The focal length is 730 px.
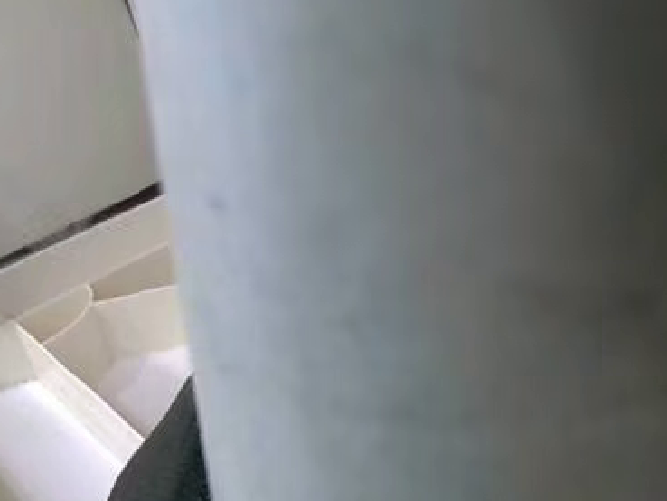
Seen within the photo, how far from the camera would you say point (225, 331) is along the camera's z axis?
0.06 m

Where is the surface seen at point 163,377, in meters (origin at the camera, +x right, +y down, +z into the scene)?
(-0.073, 0.054, 0.322)

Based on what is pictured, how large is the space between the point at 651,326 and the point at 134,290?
0.34 meters

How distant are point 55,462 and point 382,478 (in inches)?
10.46

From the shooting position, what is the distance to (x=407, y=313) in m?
0.05

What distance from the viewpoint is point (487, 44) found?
4.0cm

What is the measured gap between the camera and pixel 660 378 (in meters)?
0.05

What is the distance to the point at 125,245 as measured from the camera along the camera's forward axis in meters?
0.37

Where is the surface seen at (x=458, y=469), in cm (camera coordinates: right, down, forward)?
(0.9, 1.5, 5.1)

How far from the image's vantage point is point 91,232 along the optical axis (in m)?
0.38

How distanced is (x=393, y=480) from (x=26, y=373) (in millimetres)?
319

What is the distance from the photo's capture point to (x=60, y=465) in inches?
11.17

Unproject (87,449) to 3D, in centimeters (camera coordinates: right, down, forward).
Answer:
(-9.4, 7.6, 28.9)

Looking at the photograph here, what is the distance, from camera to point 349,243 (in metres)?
0.05

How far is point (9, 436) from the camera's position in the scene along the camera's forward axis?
0.30 m

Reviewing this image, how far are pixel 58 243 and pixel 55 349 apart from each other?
7.4 cm

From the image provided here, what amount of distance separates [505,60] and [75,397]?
29.2cm
